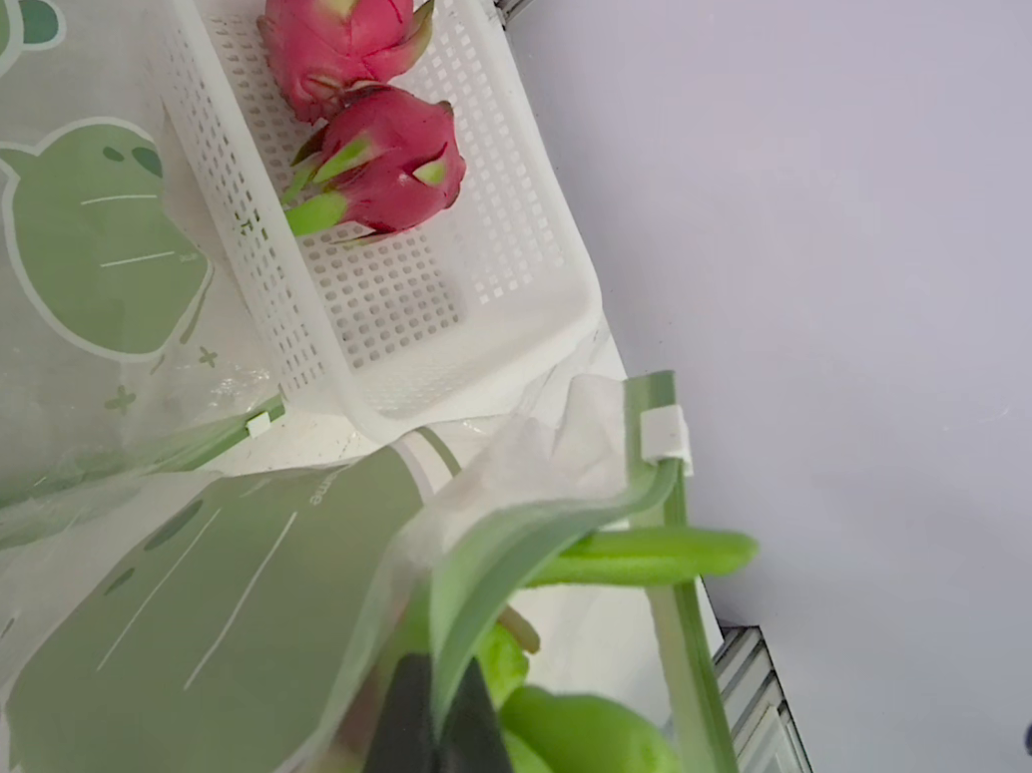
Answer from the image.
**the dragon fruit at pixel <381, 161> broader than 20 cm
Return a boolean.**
false

